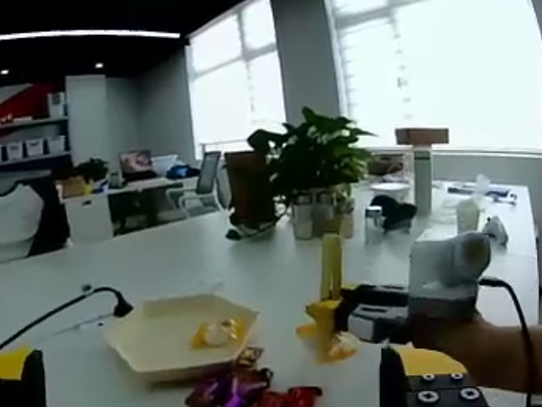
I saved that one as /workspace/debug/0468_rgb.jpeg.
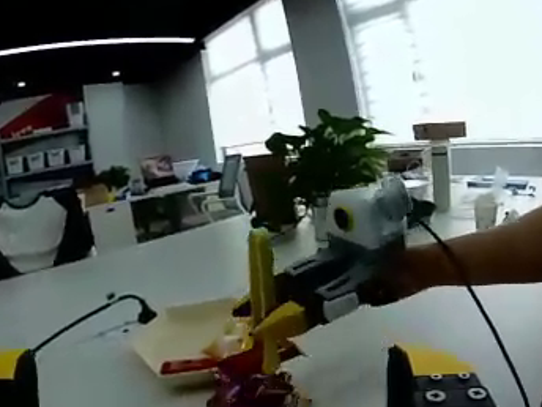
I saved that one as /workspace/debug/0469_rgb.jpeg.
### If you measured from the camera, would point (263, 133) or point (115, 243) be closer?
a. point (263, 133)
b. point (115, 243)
b. point (115, 243)

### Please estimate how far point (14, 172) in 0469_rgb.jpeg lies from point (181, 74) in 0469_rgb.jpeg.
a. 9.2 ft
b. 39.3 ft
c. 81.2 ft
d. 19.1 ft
a. 9.2 ft

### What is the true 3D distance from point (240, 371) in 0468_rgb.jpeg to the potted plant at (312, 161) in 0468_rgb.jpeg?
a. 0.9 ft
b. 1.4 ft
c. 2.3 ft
c. 2.3 ft

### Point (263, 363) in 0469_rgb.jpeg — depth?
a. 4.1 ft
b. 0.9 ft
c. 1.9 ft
b. 0.9 ft

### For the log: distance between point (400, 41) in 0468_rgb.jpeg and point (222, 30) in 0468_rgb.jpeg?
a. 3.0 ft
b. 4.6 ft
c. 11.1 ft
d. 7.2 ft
d. 7.2 ft

